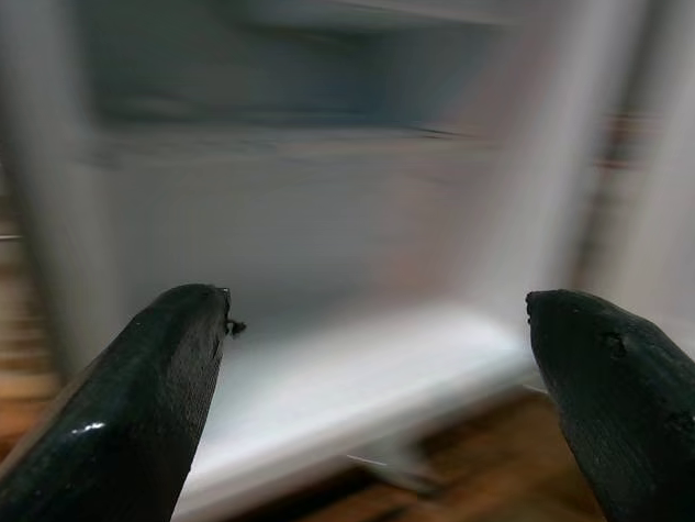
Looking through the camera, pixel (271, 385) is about 37 centimeters away.
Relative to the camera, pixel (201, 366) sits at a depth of 8 centimeters.
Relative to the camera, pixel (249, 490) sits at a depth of 29 centimeters.
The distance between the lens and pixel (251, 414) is 34 centimeters.
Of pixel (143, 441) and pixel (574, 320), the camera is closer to pixel (143, 441).
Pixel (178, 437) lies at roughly 7 centimeters from the camera.
